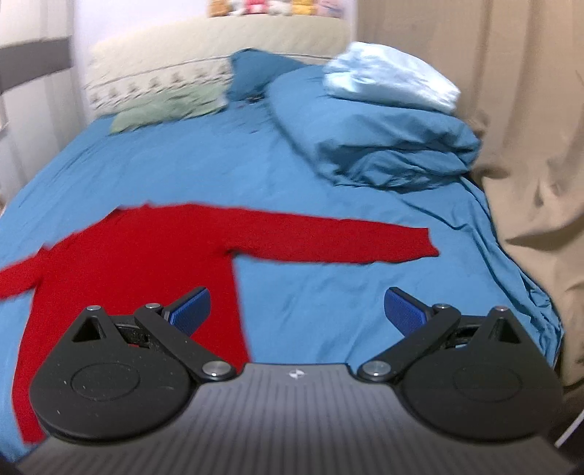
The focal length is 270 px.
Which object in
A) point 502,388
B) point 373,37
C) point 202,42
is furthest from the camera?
point 202,42

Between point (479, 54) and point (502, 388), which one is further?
point (479, 54)

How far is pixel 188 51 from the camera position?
4.485ft

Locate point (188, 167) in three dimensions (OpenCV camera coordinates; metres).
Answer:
(-0.352, -0.188, 0.808)

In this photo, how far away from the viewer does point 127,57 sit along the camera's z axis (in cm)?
125.8

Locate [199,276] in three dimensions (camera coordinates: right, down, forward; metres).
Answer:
(-0.175, 0.087, 0.449)

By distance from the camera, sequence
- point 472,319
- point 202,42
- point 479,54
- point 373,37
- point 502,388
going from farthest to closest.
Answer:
point 202,42 → point 373,37 → point 479,54 → point 472,319 → point 502,388

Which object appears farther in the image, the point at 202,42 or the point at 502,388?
the point at 202,42

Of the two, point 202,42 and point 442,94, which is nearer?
point 442,94

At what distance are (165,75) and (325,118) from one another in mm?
1345

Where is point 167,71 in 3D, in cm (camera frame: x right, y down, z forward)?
(-84.0, -99.1, 139.2)

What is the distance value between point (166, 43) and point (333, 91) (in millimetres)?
1323

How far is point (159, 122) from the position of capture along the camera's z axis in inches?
48.29

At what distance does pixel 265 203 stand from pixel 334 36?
156.7cm

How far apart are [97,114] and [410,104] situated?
1887 millimetres

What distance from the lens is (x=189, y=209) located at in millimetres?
607

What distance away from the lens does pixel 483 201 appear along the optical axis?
2.088ft

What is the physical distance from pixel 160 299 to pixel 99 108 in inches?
68.85

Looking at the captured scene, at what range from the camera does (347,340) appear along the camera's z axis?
1.207 ft

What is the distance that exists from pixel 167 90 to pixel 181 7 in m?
0.60

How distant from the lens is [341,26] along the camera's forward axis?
1500 mm

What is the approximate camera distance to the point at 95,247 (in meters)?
0.49

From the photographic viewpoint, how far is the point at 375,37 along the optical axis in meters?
1.06
